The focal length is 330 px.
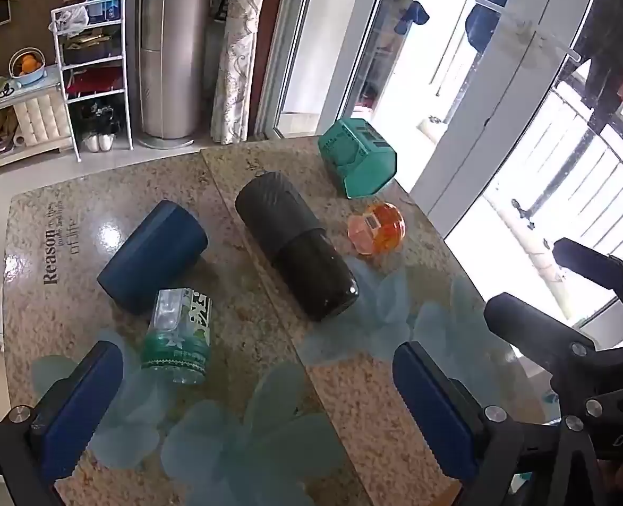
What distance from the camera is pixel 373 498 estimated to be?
270mm

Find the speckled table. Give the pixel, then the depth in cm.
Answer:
(377,403), 33.6 cm

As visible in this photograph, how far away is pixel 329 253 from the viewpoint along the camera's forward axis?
1.159ft

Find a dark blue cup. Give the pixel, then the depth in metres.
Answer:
[152,255], 0.298 metres

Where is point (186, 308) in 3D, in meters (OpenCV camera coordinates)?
(-0.111, 0.050, 0.275)

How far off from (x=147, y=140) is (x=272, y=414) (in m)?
1.682

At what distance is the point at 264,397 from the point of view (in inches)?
12.10

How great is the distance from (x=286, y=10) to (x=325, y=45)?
339 millimetres

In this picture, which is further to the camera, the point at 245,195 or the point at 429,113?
the point at 429,113

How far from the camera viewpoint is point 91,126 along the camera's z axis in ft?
4.321

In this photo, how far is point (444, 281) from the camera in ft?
1.564

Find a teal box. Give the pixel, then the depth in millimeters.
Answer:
[357,156], 455 millimeters

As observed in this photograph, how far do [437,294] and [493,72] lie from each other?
0.560 metres

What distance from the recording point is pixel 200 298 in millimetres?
295

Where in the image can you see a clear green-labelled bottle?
[179,335]

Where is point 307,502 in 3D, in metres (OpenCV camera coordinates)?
(0.006, 0.245, 0.253)

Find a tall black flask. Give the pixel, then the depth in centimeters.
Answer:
(296, 245), 34.7 centimeters

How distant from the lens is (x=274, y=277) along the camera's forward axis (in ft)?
1.294

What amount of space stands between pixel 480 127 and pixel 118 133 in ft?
5.489

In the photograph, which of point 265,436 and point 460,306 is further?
point 460,306

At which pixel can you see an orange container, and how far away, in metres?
[377,229], 0.417 metres

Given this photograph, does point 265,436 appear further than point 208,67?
No

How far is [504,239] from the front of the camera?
190.3 centimetres
